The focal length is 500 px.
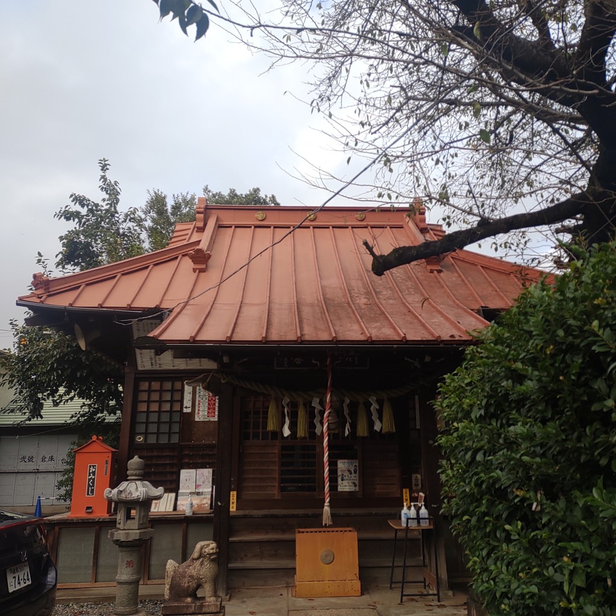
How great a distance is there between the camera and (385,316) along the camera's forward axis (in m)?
7.25

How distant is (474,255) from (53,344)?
9.64 metres

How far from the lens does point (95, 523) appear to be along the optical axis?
7.54 metres

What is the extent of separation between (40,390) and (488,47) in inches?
470

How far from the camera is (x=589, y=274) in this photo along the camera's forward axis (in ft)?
9.34

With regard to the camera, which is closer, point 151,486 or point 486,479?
point 486,479

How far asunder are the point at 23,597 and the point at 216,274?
543 cm

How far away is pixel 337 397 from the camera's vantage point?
24.9 ft

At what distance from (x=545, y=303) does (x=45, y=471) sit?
820 inches

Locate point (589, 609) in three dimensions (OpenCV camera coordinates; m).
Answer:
(1.37, 1.46, 2.41)

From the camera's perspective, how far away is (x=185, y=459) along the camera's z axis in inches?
348

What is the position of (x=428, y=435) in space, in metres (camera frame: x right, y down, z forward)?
(1.78, 1.88, 7.31)

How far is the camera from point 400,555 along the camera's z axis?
747 centimetres

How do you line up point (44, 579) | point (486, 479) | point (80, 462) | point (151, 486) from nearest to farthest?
point (486, 479)
point (44, 579)
point (151, 486)
point (80, 462)

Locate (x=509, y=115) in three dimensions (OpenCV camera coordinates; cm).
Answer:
(268, -256, 660)

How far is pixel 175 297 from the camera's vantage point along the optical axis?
317 inches

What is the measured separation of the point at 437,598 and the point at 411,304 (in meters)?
4.12

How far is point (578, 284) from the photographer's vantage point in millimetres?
3010

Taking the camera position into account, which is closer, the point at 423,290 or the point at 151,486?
the point at 151,486

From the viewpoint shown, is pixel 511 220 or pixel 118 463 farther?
pixel 118 463

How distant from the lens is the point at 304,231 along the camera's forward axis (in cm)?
1052

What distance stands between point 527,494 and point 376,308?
4775 millimetres

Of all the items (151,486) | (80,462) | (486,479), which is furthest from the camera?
(80,462)
